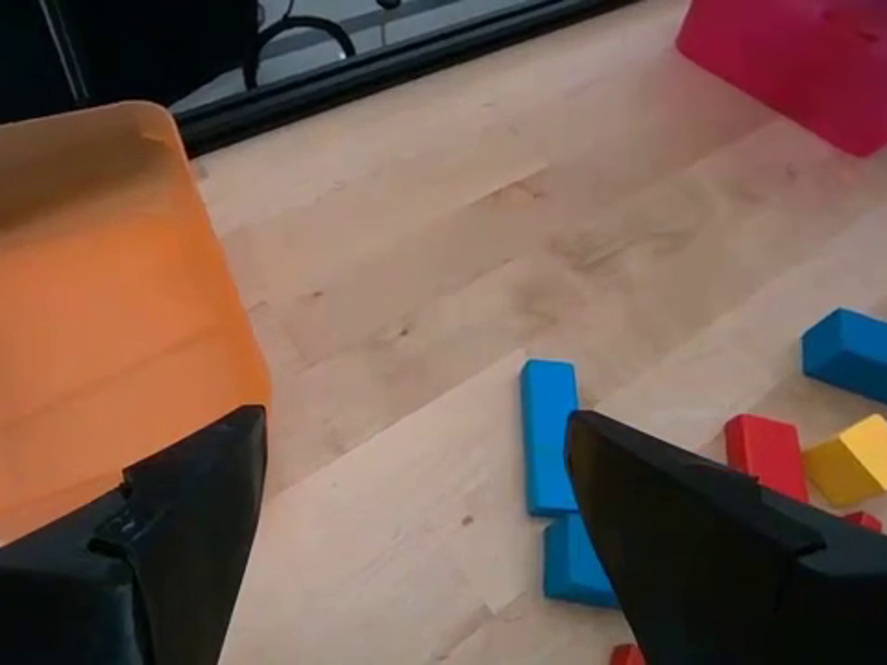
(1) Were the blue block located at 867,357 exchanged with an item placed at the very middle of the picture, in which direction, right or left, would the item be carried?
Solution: right
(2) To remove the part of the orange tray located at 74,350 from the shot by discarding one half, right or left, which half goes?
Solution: left
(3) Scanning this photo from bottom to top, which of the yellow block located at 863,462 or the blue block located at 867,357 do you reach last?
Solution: the blue block
